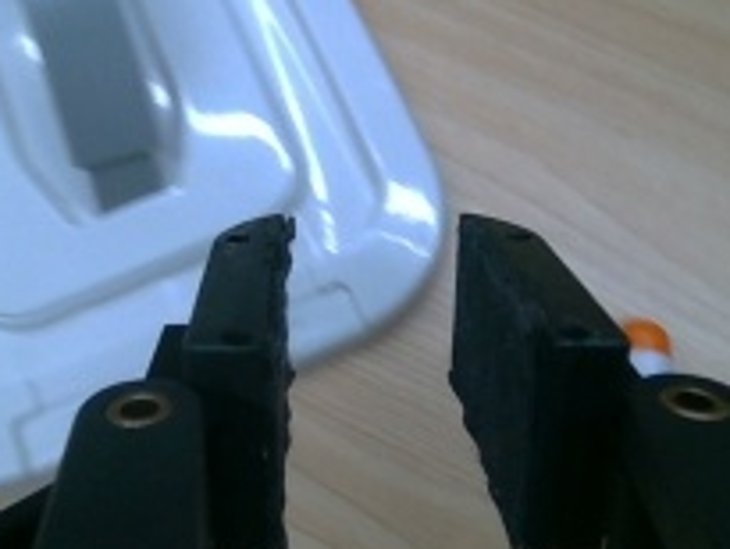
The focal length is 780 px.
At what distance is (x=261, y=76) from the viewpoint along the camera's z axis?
0.227 m

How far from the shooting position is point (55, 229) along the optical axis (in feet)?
0.682

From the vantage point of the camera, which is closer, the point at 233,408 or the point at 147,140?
the point at 233,408

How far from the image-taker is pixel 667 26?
0.817ft

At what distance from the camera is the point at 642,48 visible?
0.807 feet

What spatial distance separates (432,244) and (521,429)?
133mm

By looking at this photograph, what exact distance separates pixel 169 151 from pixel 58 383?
7.0 cm

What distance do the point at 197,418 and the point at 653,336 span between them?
159 mm

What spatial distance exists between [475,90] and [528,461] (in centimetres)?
17.8

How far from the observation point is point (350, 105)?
22.3 cm

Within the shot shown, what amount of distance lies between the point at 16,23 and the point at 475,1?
0.479 feet

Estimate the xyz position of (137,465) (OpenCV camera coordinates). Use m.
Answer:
(-0.019, 0.016, 0.063)

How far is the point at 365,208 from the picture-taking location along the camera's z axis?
21.5 centimetres

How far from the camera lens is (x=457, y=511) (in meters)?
0.200

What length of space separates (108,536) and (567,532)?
4.6cm

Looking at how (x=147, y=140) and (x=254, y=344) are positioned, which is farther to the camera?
(x=147, y=140)

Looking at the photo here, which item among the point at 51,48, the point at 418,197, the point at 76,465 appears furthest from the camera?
the point at 418,197

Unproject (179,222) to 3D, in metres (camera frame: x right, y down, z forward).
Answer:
(-0.051, -0.014, 0.210)

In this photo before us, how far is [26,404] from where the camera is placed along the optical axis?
7.60 inches

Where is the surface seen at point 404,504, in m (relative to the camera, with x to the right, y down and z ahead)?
(0.009, 0.058, 0.200)

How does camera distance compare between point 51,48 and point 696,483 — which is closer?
point 696,483

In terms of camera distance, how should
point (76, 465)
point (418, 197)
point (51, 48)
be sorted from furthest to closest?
1. point (418, 197)
2. point (51, 48)
3. point (76, 465)

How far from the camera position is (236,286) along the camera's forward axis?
86mm
